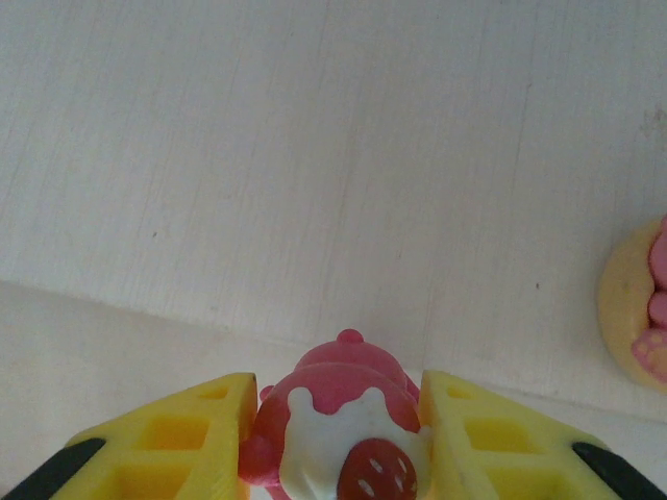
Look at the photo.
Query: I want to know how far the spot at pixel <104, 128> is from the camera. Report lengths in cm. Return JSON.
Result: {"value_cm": 18.3}
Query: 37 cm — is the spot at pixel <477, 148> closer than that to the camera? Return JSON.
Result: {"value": true}
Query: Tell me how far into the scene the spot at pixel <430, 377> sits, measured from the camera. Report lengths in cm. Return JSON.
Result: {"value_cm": 8.7}
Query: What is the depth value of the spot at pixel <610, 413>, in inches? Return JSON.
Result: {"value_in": 5.6}
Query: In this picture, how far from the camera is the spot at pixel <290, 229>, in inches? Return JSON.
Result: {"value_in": 6.5}
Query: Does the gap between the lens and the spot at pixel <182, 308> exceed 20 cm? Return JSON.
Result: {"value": false}
